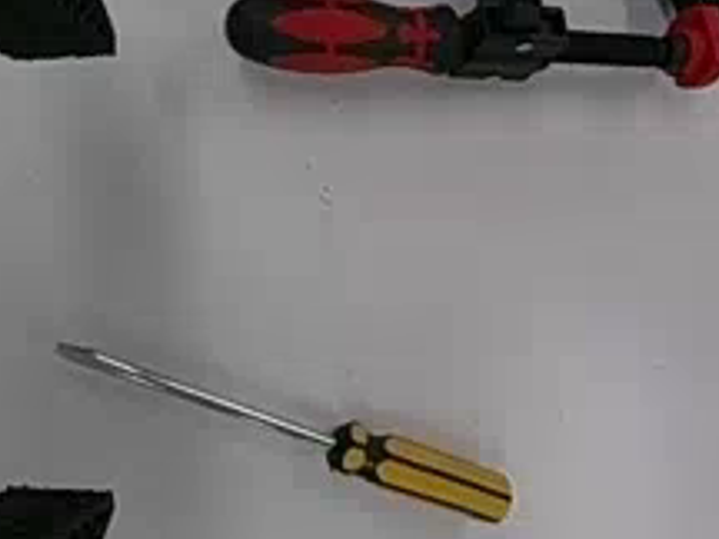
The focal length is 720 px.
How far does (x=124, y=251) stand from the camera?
23.9 centimetres

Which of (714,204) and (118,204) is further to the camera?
(714,204)

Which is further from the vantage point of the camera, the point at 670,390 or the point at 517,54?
the point at 670,390

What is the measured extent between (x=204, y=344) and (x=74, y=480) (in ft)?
0.20

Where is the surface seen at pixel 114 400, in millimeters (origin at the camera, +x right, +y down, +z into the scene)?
(-82, 44, 245)

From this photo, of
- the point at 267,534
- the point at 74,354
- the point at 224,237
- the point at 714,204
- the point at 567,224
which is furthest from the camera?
the point at 714,204

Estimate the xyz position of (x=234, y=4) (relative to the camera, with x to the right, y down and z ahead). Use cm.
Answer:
(-3.7, -7.9, 21.7)

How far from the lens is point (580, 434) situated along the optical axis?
12.50 inches

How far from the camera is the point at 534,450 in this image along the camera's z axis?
0.31m

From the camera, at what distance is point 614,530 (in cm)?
33.3

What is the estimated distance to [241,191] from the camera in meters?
0.25

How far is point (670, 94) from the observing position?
12.20 inches

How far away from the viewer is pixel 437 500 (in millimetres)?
273

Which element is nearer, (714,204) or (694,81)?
(694,81)

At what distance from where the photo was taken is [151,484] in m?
0.25

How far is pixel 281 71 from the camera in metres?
0.25

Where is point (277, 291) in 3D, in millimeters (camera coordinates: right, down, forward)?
(-29, 8, 260)

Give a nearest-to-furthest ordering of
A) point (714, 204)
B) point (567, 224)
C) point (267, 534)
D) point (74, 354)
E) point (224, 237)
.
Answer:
1. point (74, 354)
2. point (224, 237)
3. point (267, 534)
4. point (567, 224)
5. point (714, 204)

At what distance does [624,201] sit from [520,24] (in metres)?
0.11

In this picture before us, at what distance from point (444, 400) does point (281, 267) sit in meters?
0.09

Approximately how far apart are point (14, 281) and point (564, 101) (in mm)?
213

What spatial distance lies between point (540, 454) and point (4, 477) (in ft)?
0.68

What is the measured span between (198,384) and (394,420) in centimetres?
7.8
